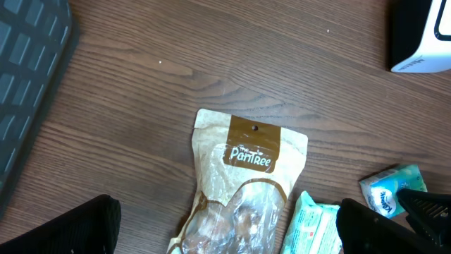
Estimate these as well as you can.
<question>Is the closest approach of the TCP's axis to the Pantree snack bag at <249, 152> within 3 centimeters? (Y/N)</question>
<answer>N</answer>
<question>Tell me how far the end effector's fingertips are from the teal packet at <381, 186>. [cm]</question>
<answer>29.4</answer>
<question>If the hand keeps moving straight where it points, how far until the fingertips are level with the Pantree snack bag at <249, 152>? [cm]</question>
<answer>17.0</answer>
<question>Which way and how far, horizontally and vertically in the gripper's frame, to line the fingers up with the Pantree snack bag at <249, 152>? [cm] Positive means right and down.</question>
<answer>[2.9, 7.9]</answer>
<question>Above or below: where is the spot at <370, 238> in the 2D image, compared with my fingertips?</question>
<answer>below</answer>
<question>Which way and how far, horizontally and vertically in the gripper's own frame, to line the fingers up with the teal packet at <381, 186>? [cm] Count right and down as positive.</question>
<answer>[20.6, 13.0]</answer>
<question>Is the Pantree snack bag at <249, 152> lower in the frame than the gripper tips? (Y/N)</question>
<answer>N</answer>
